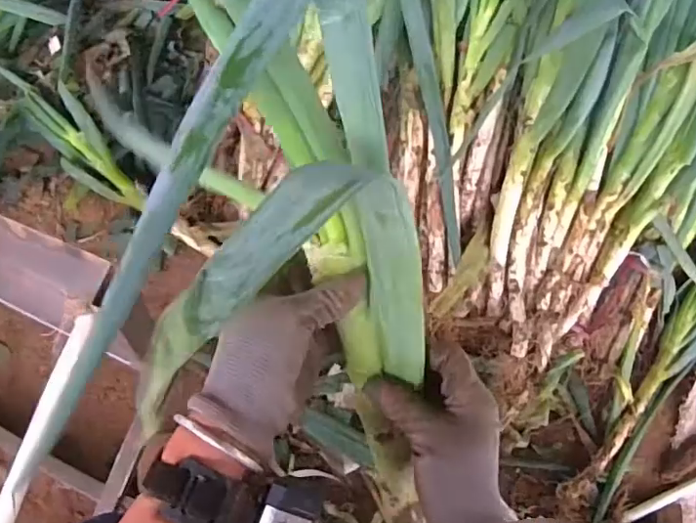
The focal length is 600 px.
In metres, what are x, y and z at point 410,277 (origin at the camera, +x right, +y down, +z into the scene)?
(0.039, 0.010, 0.372)

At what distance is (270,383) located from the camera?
0.334 metres

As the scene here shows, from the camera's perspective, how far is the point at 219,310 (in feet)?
0.881

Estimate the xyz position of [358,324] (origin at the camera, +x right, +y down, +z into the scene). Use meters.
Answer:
(0.007, 0.041, 0.385)

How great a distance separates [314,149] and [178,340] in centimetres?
15.6

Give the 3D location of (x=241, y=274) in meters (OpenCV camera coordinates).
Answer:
(-0.049, 0.005, 0.276)

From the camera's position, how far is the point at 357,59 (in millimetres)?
340

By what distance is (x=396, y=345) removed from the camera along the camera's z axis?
385 mm

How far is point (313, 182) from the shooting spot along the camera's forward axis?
297 millimetres

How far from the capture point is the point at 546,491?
837 millimetres

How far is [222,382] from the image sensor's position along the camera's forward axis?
331mm

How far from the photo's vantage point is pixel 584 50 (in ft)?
2.186

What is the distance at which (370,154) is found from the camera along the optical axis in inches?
14.09

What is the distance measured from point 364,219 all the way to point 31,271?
396 millimetres
